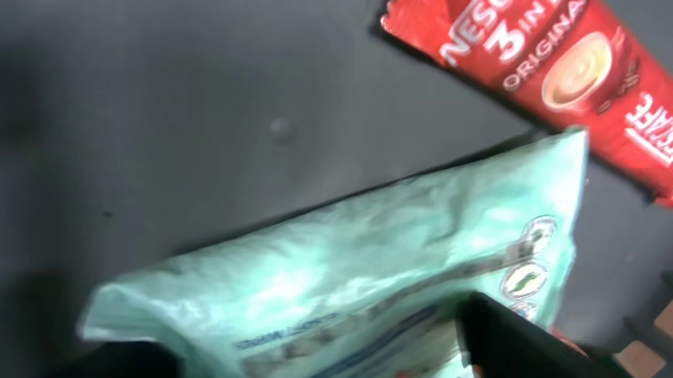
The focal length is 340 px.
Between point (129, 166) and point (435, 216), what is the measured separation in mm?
71

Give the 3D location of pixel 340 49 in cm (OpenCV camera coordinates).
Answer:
(0.1, -3.1, 7.6)

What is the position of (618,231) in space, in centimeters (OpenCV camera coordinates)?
(11.8, 1.8, 14.2)

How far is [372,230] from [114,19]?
0.067m

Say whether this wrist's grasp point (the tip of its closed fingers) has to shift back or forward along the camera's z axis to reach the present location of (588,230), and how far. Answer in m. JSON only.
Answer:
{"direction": "forward", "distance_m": 0.040}

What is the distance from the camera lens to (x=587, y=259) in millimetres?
146

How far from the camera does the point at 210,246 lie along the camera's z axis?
8.7cm

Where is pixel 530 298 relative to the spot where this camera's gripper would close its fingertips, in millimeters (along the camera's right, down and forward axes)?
(57, -2, 3)

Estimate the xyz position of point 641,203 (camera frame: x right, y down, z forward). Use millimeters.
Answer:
(122, 5, 136)

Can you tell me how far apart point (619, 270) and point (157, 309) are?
0.607 ft

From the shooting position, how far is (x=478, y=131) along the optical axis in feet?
0.319

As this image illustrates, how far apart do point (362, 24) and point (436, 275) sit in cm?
6.1

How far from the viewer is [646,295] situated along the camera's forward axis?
0.512ft

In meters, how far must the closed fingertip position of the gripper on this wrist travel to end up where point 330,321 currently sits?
0.017

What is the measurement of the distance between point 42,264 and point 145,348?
0.100 ft

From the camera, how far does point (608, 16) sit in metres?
0.080

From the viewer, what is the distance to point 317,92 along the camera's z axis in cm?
7.8

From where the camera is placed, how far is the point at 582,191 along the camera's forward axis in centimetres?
12.4

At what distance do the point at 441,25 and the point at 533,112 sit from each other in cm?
3.9

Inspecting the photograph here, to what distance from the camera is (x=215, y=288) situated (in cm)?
7.2

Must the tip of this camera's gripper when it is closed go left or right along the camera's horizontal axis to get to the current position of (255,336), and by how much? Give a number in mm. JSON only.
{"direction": "left", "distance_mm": 17}

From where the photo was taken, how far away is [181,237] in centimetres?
8.4
